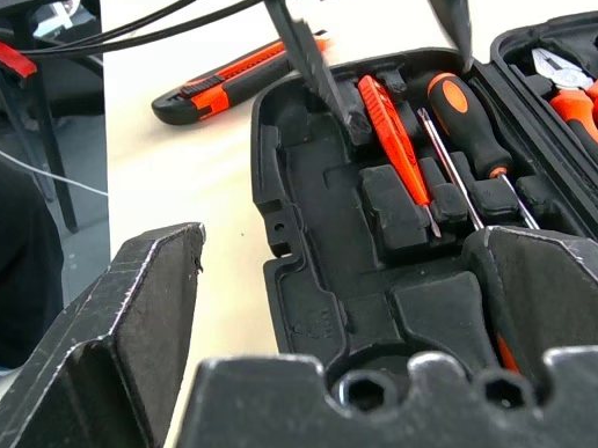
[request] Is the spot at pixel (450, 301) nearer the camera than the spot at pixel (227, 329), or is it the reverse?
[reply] The spot at pixel (450, 301) is the nearer one.
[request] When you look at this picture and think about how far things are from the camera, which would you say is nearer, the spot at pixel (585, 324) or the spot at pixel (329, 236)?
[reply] The spot at pixel (585, 324) is closest.
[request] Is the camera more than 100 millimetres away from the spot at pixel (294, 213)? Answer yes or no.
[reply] yes
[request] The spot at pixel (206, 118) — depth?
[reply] Roughly 323 millimetres.
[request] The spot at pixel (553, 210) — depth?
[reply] Roughly 202 millimetres.
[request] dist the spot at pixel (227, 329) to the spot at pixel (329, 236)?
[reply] My estimate is 66 millimetres.
